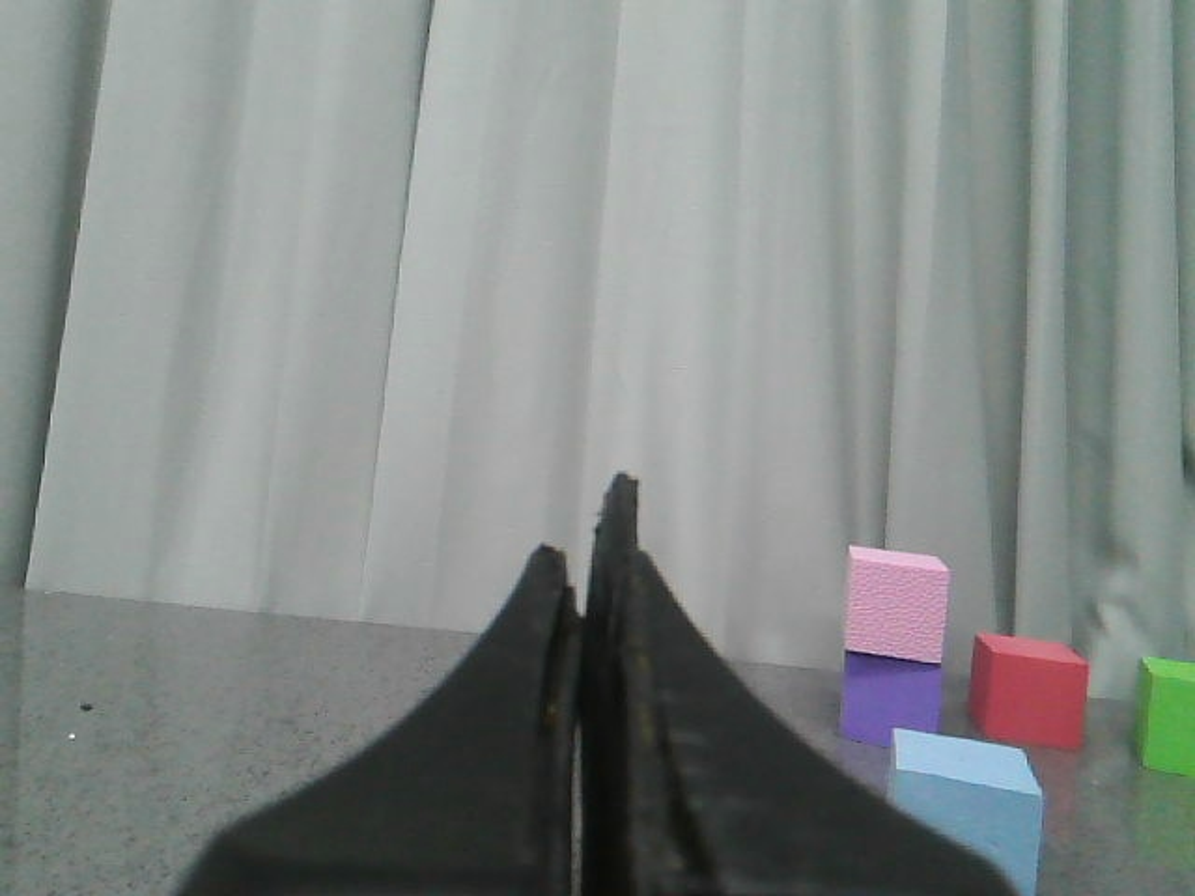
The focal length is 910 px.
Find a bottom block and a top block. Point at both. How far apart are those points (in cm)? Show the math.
Bottom block: at (889, 691), depth ~ 60.0 cm
Top block: at (899, 588), depth ~ 59.5 cm
Offset across the image ~ 6.8 cm
Depth offset = 60.0 - 59.5 = 0.5 cm
Straight-line distance = sqrt(offset across the image**2 + depth offset**2) = sqrt(6.8**2 + 0.5**2) = 6.8 cm
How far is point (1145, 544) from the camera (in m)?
0.77
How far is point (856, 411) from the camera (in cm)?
78.8
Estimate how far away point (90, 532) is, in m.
0.81
